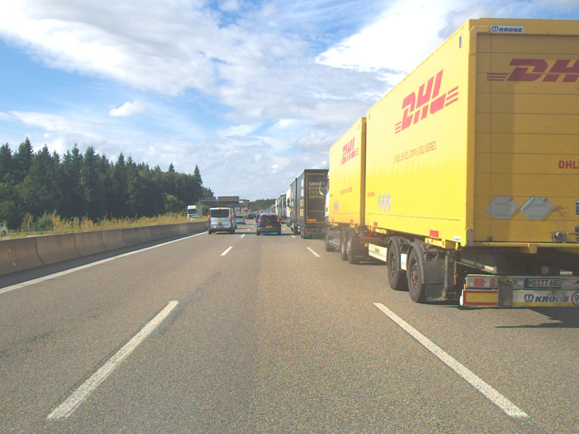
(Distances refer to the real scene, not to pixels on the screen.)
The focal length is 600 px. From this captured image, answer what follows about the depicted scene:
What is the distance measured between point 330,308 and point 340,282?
3.79 metres

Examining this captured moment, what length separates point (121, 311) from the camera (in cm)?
927

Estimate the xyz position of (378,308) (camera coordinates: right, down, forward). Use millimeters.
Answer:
(1458, 1441, 9972)

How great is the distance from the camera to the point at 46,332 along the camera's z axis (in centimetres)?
767

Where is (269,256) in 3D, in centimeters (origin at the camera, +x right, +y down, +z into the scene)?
(-70, 134, 2165)

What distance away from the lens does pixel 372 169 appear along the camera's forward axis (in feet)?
49.5

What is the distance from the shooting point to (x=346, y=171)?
19.9 meters

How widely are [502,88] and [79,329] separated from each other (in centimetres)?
634

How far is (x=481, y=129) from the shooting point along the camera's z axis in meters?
8.05

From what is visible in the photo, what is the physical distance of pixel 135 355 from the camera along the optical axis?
255 inches

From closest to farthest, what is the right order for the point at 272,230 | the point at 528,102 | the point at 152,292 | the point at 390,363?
1. the point at 390,363
2. the point at 528,102
3. the point at 152,292
4. the point at 272,230

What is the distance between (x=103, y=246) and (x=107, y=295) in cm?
1342

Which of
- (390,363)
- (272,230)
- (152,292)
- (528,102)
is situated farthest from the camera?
(272,230)

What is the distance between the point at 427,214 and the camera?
1004 centimetres

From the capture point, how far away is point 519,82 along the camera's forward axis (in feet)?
26.4

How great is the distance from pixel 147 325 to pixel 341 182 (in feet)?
45.0

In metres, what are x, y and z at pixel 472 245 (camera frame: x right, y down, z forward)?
(2.45, 0.36, 8.13)

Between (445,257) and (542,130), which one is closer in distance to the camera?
(542,130)

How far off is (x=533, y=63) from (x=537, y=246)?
2.31 metres

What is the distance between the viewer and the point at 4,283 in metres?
12.8

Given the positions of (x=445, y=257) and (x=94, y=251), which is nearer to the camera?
(x=445, y=257)

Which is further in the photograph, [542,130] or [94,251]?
[94,251]

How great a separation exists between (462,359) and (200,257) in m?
15.0
